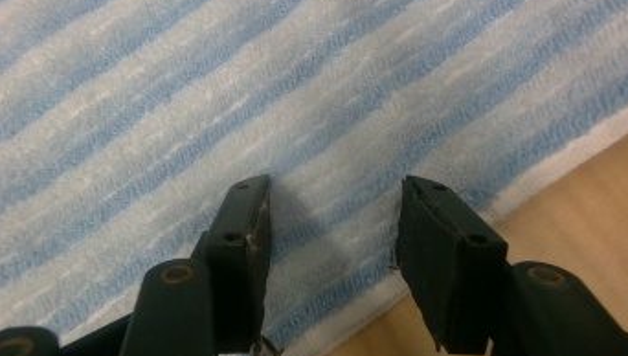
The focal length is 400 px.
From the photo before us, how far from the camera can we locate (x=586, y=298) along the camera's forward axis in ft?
0.210

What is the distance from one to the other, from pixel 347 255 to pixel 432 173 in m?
0.029

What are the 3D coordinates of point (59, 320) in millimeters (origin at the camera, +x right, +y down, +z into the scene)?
(-63, 36, 95)

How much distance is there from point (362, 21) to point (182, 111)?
0.053 m

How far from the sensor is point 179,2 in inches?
4.42

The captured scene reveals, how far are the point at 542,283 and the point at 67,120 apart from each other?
0.384 feet

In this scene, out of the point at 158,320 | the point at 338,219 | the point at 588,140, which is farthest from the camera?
the point at 588,140

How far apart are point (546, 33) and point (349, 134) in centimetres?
5.9

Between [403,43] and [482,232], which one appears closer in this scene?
[482,232]

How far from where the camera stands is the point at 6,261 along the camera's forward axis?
99 mm

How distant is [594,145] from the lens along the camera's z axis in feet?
0.398

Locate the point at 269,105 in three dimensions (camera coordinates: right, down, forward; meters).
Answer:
(-0.012, -0.019, 0.103)

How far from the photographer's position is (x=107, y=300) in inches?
3.80

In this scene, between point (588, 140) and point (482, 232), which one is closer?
point (482, 232)

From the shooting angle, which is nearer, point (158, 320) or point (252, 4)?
point (158, 320)

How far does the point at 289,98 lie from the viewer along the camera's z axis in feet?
0.340

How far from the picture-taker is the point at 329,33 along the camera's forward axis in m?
0.106

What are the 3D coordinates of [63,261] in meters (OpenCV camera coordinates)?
(-0.065, 0.022, 0.099)

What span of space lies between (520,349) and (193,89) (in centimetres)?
9.2

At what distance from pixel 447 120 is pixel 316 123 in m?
0.033

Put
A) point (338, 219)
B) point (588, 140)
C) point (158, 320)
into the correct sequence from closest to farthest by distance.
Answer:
point (158, 320), point (338, 219), point (588, 140)

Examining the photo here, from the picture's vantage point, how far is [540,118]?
10.2cm

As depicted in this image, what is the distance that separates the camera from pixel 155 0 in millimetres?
113
